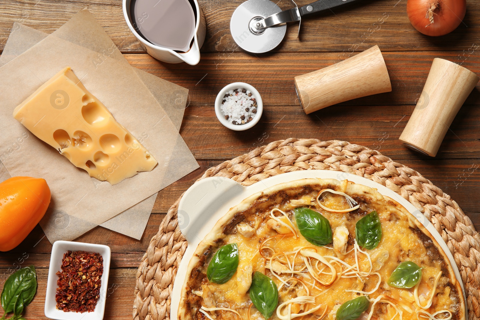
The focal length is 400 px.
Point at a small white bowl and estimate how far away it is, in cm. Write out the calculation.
Location: (221, 99)
Edges: (215, 108), (263, 104)
Size in pixels = √((263 - 215)² + (108 - 104)²) = 48 px
Real size ≈ 5.9 cm
Distance = focal length × real size / size in pixels = 400 × 5.9 / 48 = 49.2 cm
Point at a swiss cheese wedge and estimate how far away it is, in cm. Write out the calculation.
Location: (82, 130)
Edges: (33, 92), (150, 170)
Size in pixels = √((150 - 33)² + (170 - 92)²) = 141 px
Real size ≈ 17.9 cm
Distance = focal length × real size / size in pixels = 400 × 17.9 / 141 = 50.8 cm
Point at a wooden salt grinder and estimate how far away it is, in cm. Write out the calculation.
Location: (343, 81)
Edges: (298, 96), (386, 67)
Size in pixels = √((386 - 298)² + (96 - 67)²) = 93 px
Real size ≈ 11.3 cm
Distance = focal length × real size / size in pixels = 400 × 11.3 / 93 = 48.6 cm
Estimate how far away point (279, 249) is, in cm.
42.9
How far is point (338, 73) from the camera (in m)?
0.496
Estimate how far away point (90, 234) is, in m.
0.528
